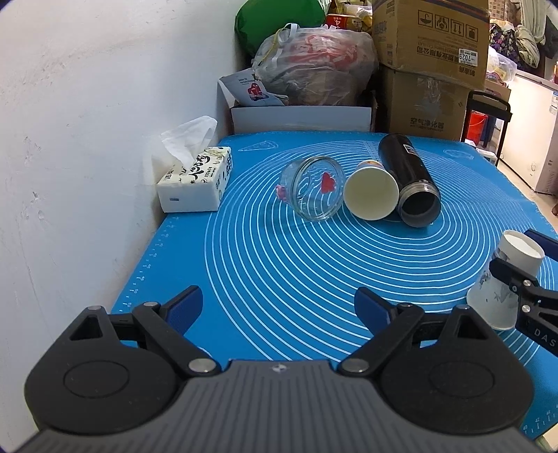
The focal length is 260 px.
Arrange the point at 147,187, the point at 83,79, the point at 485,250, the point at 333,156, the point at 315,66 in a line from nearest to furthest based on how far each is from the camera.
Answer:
1. the point at 83,79
2. the point at 485,250
3. the point at 147,187
4. the point at 333,156
5. the point at 315,66

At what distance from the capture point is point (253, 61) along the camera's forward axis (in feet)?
2.27

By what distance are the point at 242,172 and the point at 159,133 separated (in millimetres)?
168

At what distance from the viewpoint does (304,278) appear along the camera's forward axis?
0.27m

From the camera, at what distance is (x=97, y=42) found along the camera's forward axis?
0.608 ft

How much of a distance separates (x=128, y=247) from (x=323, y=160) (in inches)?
10.87

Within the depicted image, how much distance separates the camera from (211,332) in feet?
0.73

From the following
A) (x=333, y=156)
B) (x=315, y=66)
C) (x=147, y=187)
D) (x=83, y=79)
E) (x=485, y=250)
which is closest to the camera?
(x=83, y=79)

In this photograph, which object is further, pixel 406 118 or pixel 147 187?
pixel 406 118

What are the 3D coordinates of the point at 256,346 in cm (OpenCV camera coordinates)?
(-2.1, 10.4, 21.0)

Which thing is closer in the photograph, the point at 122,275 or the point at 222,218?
the point at 122,275

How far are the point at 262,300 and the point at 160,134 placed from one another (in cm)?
28.2

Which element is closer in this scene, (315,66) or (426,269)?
(426,269)

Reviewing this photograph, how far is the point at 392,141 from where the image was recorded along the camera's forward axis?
1.307ft

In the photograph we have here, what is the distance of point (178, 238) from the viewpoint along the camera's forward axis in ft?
1.09

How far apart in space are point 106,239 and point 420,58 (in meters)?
0.71

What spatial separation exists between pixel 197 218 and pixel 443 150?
0.58 metres

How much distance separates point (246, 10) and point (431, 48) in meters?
0.57

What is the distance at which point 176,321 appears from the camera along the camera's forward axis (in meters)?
0.11

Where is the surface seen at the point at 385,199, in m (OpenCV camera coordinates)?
(0.134, -0.036, 0.310)

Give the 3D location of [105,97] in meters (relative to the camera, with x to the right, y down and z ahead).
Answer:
(-0.207, -0.155, 0.228)

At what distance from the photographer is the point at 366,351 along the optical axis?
0.07m

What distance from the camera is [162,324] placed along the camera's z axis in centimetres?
7.8
